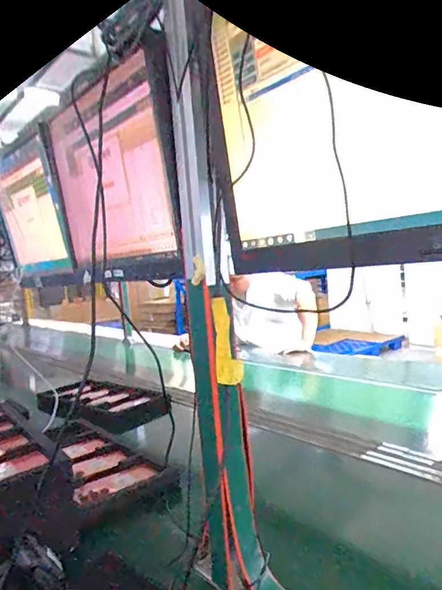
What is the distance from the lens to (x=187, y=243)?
56.8cm

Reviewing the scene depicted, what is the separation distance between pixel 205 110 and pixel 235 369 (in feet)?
1.016

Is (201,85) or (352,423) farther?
(352,423)

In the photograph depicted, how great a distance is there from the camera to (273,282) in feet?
7.329

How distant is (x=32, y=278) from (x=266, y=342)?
4.630 feet

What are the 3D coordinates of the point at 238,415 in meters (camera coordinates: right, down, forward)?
(0.023, 0.157, 0.573)

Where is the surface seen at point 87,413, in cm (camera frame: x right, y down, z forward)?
(-41.1, 36.2, 134.8)

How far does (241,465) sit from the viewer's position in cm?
58.4

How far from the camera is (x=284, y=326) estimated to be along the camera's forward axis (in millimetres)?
2199

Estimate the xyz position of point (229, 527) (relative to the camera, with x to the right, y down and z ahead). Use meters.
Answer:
(0.011, 0.301, 0.567)

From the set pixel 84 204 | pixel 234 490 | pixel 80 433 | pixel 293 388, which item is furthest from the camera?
pixel 293 388

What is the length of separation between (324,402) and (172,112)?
213.6 cm

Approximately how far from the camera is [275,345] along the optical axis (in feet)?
7.268

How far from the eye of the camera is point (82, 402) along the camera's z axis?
1.423 m

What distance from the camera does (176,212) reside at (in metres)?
0.576

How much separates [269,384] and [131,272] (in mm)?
1699

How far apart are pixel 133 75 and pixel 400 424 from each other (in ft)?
8.561

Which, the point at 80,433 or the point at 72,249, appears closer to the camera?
the point at 72,249

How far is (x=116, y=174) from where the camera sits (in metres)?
0.691

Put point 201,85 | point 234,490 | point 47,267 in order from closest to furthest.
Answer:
point 201,85 → point 234,490 → point 47,267

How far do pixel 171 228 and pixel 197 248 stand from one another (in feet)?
0.217

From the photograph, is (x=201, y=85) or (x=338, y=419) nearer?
(x=201, y=85)

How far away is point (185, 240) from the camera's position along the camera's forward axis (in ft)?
1.870
